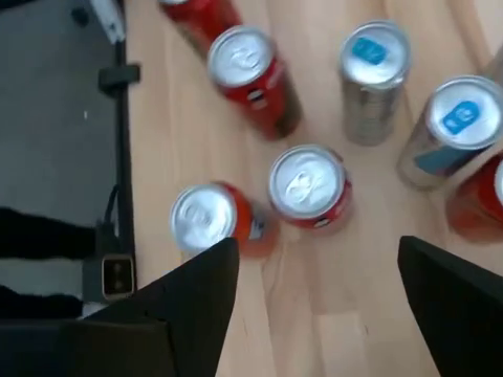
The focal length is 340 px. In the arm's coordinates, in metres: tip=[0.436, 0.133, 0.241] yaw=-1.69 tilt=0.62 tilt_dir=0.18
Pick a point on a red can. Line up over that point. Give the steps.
Red can: pixel (245, 64)
Going straight down, the gripper lands at: (352, 263)
Error right in the image ≈ -0.073 m
Error up in the image ≈ 0.154 m
Image right, in the arm's axes = (cos(yaw), sin(yaw)) = (cos(-1.69), sin(-1.69)) = (-0.119, -0.993)
Image up, in the arm's axes = (-sin(yaw), cos(yaw)) = (0.993, -0.119)
Move = error right × image right + error up × image up = -0.073 × (-0.119, -0.993) + 0.154 × (0.993, -0.119) = (0.162, 0.054) m
Target = tip + move = (0.436, 0.133) + (0.162, 0.054) = (0.598, 0.187) m
Length of the move = √(0.162² + 0.054²) = 0.171 m
Lined up before moving (within 0.02 m)? 0.171 ≥ 0.02, so no
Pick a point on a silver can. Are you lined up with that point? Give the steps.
Silver can: pixel (375, 63)
Going straight down, the gripper lands at: (352, 263)
Error right in the image ≈ 0.027 m
Error up in the image ≈ 0.135 m
Image right, in the arm's axes = (cos(yaw), sin(yaw)) = (cos(-1.69), sin(-1.69)) = (-0.119, -0.993)
Image up, in the arm's axes = (-sin(yaw), cos(yaw)) = (0.993, -0.119)
Move = error right × image right + error up × image up = 0.027 × (-0.119, -0.993) + 0.135 × (0.993, -0.119) = (0.131, -0.043) m
Target = tip + move = (0.436, 0.133) + (0.131, -0.043) = (0.567, 0.090) m
Length of the move = √(0.131² + (-0.043)²) = 0.138 m
Lined up (within 0.02 m)? 0.138 ≥ 0.02, so no
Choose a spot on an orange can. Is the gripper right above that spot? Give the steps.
Orange can: pixel (215, 214)
Going straight down, the gripper lands at: (352, 263)
Error right in the image ≈ -0.094 m
Error up in the image ≈ 0.033 m
Image right, in the arm's axes = (cos(yaw), sin(yaw)) = (cos(-1.69), sin(-1.69)) = (-0.119, -0.993)
Image up, in the arm's axes = (-sin(yaw), cos(yaw)) = (0.993, -0.119)
Move = error right × image right + error up × image up = -0.094 × (-0.119, -0.993) + 0.033 × (0.993, -0.119) = (0.044, 0.089) m
Target = tip + move = (0.436, 0.133) + (0.044, 0.089) = (0.480, 0.222) m
Length of the move = √(0.044² + 0.089²) = 0.099 m
Lined up (within 0.02 m)? 0.099 ≥ 0.02, so no
